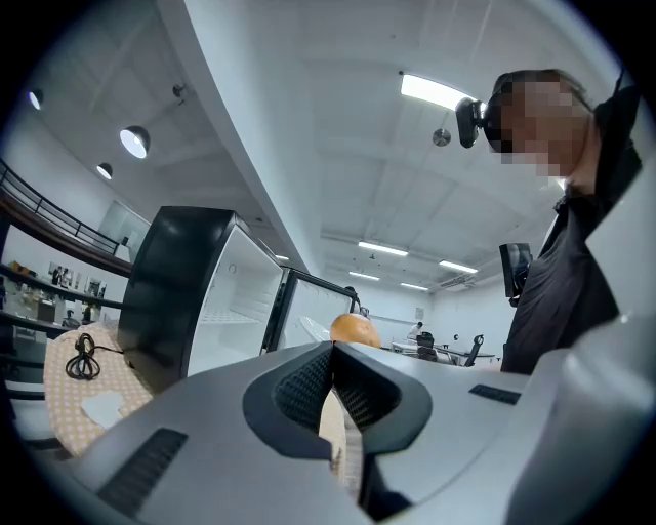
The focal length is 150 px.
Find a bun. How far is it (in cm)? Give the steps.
Location: (353, 329)
Edges: (331, 325), (376, 331)
Apparent size = √((376 − 331)² + (331 − 325)²) = 45 px
Actual size ≈ 6.7 cm
Depth = focal length × actual size / apparent size = 150 × 6.7 / 45 = 22.3 cm
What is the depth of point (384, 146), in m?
2.084
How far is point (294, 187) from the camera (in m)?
2.245
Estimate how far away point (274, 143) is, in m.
1.421
